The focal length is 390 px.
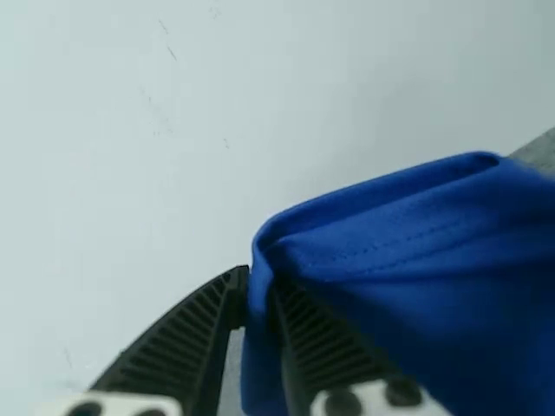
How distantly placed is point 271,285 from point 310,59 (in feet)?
0.553

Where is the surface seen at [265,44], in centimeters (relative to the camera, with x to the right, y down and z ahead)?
(-0.7, -10.0, 23.8)

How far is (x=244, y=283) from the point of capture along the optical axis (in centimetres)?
12.4

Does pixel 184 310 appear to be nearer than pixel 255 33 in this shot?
Yes

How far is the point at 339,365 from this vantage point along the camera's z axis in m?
0.087

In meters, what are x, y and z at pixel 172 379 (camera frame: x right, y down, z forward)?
(-0.022, 0.036, 0.083)

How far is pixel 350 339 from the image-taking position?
9.5 centimetres

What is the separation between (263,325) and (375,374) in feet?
0.154

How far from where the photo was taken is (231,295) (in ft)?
0.382

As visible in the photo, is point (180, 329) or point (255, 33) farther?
point (255, 33)

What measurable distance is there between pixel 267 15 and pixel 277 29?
1.0 centimetres

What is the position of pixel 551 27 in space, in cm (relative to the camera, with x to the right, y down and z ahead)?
(17.3, -11.5, 24.5)

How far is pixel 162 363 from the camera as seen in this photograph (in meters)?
0.087

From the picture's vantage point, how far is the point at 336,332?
9.8cm

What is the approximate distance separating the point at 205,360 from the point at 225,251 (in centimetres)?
18.8

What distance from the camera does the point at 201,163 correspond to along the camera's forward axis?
0.832ft

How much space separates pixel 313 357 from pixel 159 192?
0.635ft

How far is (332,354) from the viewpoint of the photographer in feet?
0.297

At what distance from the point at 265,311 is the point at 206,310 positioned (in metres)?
0.022

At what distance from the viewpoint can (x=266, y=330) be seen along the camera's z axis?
0.124 metres
